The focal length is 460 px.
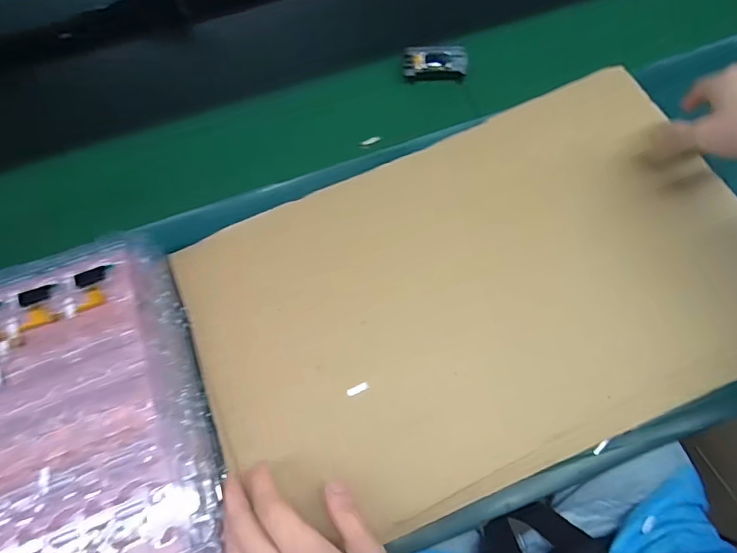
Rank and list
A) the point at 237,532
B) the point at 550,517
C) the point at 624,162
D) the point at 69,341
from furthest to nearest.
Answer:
1. the point at 550,517
2. the point at 624,162
3. the point at 69,341
4. the point at 237,532

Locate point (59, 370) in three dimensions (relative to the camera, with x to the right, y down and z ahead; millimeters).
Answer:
(-239, 73, 373)

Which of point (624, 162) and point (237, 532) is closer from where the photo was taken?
point (237, 532)

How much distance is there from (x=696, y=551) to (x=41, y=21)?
52.40 inches

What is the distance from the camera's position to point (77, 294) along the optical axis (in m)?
0.39

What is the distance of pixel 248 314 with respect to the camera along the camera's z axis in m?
0.45

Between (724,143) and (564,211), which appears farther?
(564,211)

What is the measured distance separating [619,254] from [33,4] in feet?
3.69

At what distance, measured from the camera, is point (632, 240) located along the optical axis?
438 mm

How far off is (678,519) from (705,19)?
54.21 inches

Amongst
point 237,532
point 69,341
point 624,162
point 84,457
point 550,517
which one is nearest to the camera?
point 237,532

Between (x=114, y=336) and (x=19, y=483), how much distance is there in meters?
0.12

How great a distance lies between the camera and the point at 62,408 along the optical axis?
0.36m

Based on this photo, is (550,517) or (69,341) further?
(550,517)

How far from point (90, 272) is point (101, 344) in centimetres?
6.5

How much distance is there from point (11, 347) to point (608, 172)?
1.795ft

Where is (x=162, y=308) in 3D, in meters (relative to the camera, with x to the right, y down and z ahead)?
(-0.168, 0.026, 0.391)

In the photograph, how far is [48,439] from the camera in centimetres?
35.6

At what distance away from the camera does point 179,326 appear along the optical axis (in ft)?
1.34

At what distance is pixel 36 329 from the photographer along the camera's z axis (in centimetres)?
38.7

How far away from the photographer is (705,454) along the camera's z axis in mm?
612

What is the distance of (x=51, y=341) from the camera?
384 millimetres

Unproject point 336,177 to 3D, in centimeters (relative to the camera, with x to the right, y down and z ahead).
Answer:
(-3.1, -10.1, 46.9)
